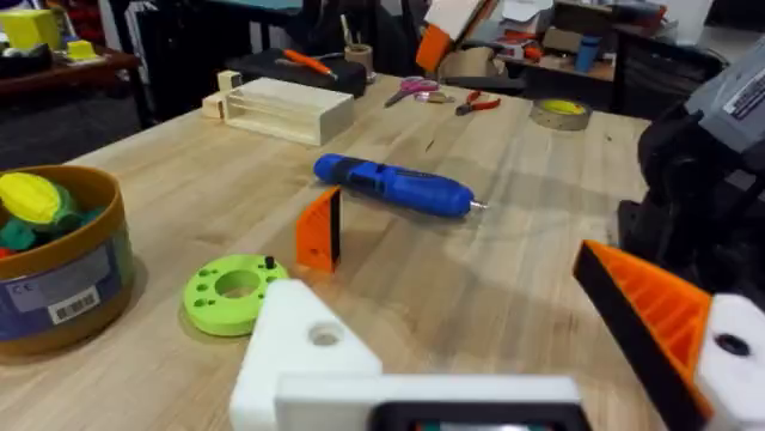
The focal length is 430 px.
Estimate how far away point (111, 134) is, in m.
2.697
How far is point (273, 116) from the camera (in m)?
0.702
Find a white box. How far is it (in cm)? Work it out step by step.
Pixel: (287, 108)
Edges: (223, 98), (352, 124)
Size in pixels = sqrt((352 - 223)^2 + (124 - 98)^2) = 132 px
True size ≈ 21.5 cm
Distance = focal length * true size / size in pixels = 430 * 21.5 / 132 = 70.0 cm
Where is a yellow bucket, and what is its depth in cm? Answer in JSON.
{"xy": [54, 269], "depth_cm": 29.4}
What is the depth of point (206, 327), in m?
0.347
